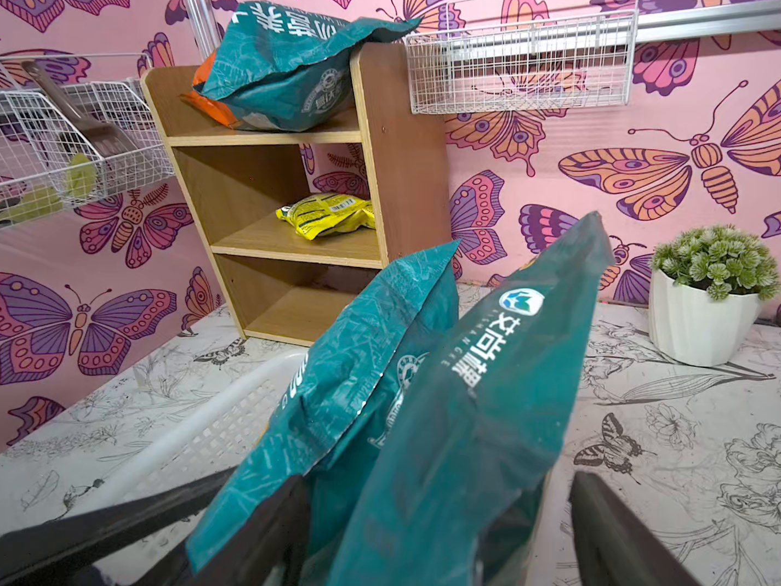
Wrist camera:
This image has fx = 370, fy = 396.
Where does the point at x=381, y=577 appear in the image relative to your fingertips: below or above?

below

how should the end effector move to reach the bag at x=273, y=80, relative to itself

left by 160 millimetres, up by 94 millimetres and forward by 324 millimetres

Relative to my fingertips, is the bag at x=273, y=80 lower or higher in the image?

higher

